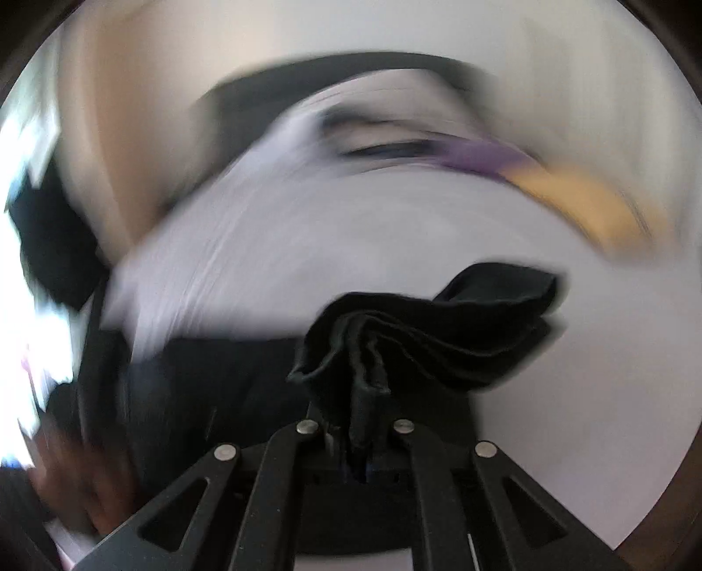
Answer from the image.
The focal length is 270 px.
Input: does pixel (377, 233) exceed 20 centimeters in distance from the camera
Output: Yes
Input: does pixel (193, 117) exceed 90 centimeters in distance from the camera
Output: Yes
Input: does pixel (334, 203) exceed 100 centimeters in distance from the camera
Output: No
Input: does pixel (565, 261) exceed 90 centimeters in distance from the camera
Output: No
